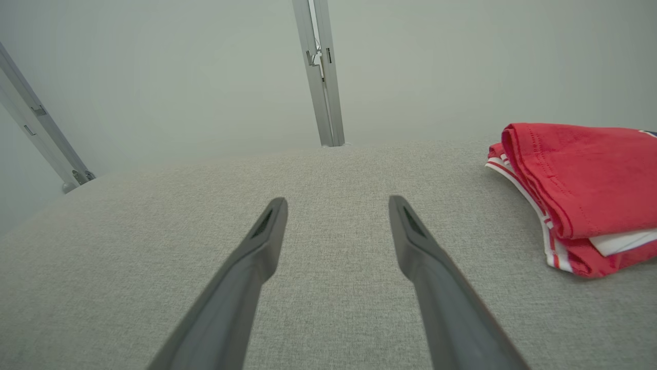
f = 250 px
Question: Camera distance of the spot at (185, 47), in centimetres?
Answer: 68.5 centimetres.

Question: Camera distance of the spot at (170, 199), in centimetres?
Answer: 37.6 centimetres.

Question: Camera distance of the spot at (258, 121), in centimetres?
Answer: 77.6 centimetres.

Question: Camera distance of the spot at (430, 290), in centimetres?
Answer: 6.8 centimetres.

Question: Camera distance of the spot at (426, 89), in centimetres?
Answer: 65.6 centimetres.

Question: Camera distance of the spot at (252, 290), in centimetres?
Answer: 7.2 centimetres.

